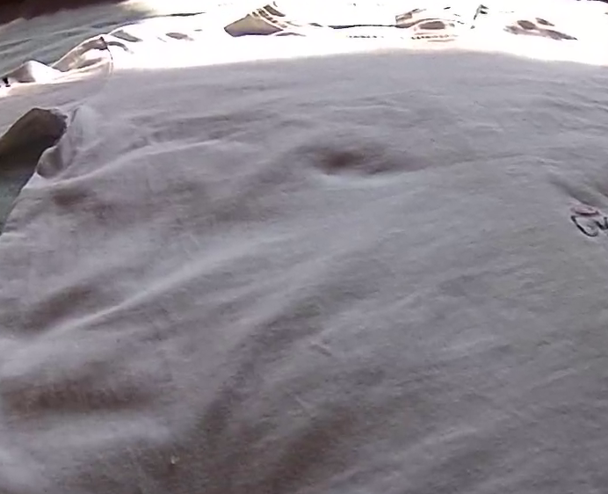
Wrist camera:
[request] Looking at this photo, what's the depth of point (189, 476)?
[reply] 15.3 cm.
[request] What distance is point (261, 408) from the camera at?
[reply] 17.0 cm.
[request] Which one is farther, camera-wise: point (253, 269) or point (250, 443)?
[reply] Point (253, 269).
